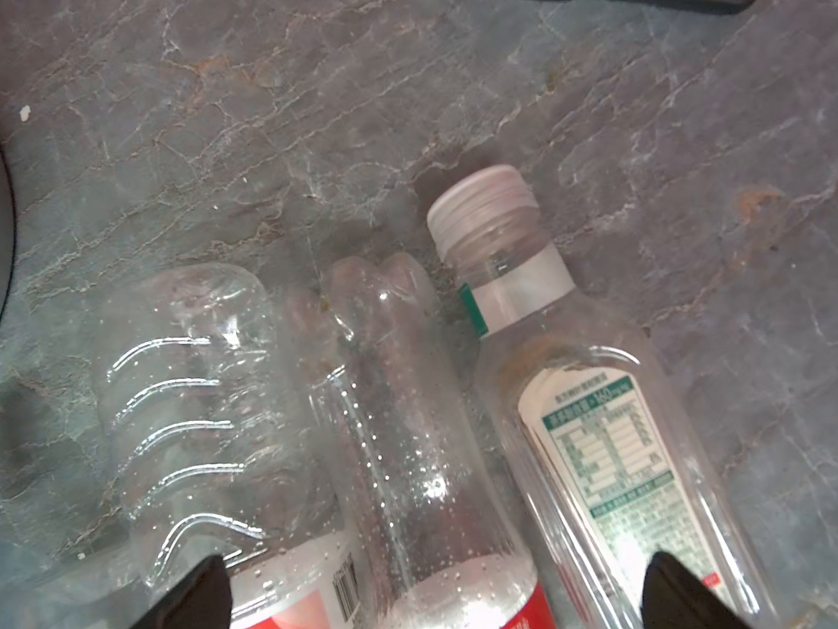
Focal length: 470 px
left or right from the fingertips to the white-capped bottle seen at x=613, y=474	right
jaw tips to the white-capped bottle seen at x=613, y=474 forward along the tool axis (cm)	4.4
